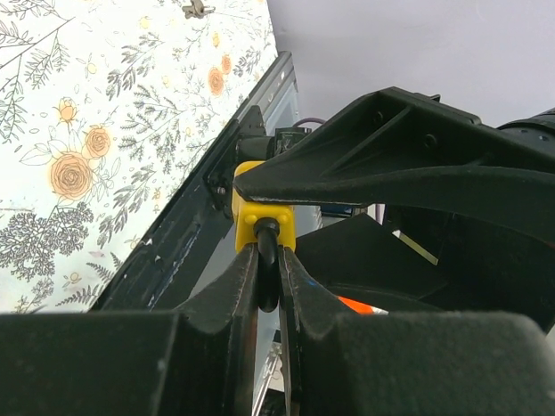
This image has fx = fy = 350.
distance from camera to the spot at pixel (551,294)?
Estimated at 5.0 inches.
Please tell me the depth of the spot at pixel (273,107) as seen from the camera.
Around 26.9 inches.
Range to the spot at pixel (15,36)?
Depth: 9.7 inches.
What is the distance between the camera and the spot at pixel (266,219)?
Approximately 5.5 inches.
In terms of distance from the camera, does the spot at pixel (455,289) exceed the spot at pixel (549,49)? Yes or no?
No
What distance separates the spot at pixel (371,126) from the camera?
Looks like 6.5 inches.
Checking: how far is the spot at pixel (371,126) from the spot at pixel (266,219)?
2.7 inches or so.
